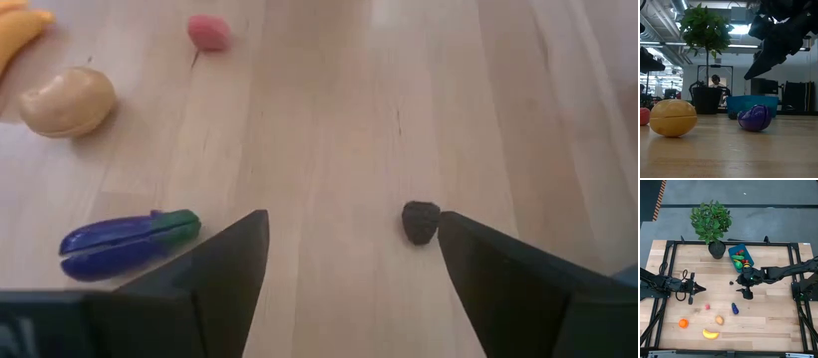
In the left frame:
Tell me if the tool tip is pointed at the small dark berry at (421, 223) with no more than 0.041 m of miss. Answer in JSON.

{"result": false}

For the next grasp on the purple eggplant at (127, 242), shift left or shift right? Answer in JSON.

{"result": "left"}

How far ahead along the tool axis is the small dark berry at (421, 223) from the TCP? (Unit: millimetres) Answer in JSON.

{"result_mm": 82}

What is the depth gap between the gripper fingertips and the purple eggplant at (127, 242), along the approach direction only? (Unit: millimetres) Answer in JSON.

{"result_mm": 62}

